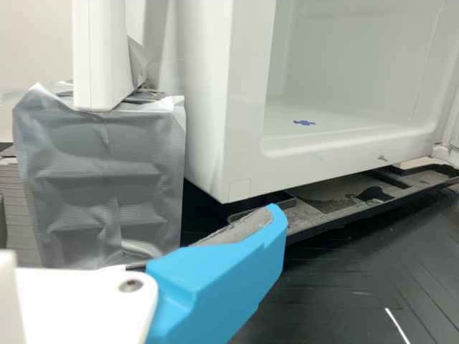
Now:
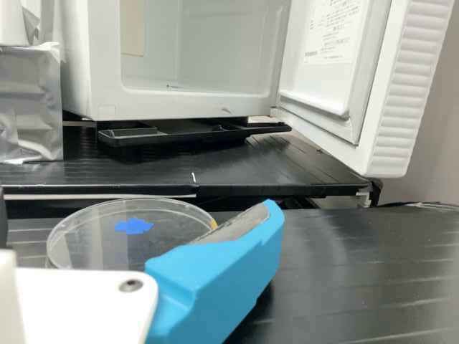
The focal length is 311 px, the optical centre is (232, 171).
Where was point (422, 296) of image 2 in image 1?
out of view
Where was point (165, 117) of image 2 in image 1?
[308, 181]
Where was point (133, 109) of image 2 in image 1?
[272, 178]
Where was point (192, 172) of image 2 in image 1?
[385, 304]
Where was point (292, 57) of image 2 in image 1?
out of view
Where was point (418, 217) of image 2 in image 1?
out of view
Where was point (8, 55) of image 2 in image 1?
[112, 123]
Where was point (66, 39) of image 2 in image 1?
[183, 79]
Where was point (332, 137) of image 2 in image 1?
out of view
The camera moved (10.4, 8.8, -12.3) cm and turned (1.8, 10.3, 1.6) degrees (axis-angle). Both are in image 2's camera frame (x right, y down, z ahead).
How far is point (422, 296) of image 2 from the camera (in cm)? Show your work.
Match in image 1: out of view, so can't triangulate
Depth by eye: about 16.2 cm
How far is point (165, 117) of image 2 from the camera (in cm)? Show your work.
Match in image 1: (308, 181)
Lens distortion: small
Corrected for the turn = (308, 181) rotated by (-1.8, -10.3, -1.6) degrees = (251, 189)
Shift in x = 251 - 165 = 86 px
Pixels from centre = 251 - 232 = 19 px
Depth = (focal length * move right - pixels from centre * move ahead) / shift = (311 * 10.4 - 19 * (-12.3)) / 86 = (3234.4 - (-233.7)) / 86 = 3468.1 / 86 = 40.3 cm
